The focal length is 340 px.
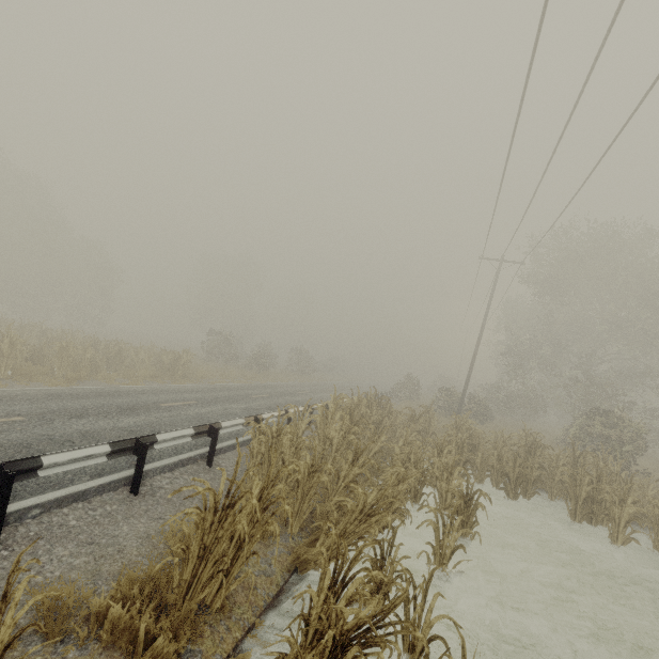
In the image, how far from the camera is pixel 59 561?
13.2ft

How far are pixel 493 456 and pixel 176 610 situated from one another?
37.3ft

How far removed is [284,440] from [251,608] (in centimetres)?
285

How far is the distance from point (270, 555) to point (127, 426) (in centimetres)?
572

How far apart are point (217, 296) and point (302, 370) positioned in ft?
71.5

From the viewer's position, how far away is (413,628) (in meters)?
3.28

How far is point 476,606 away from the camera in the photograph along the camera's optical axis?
5.99 metres

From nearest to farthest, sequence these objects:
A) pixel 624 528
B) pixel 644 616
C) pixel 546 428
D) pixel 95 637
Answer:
pixel 95 637
pixel 644 616
pixel 624 528
pixel 546 428

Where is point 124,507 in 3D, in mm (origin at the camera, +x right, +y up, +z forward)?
(-3302, -2873, 5431)

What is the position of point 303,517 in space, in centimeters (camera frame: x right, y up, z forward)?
(-44, -316, 572)

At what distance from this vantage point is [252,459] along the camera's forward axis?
22.7 ft

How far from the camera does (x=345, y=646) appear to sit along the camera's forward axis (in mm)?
3267

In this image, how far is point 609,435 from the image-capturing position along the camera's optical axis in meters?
14.9

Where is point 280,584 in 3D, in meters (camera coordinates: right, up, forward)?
(-0.68, -3.50, 4.66)

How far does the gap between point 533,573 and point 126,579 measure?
26.4 feet

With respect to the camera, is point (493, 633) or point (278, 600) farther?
point (493, 633)

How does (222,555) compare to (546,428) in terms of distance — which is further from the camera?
(546,428)

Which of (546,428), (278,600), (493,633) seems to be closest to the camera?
(278,600)

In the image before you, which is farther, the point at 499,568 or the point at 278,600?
the point at 499,568

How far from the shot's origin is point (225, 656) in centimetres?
346

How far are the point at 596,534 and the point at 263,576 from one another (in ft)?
32.1

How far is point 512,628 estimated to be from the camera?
5.60 meters
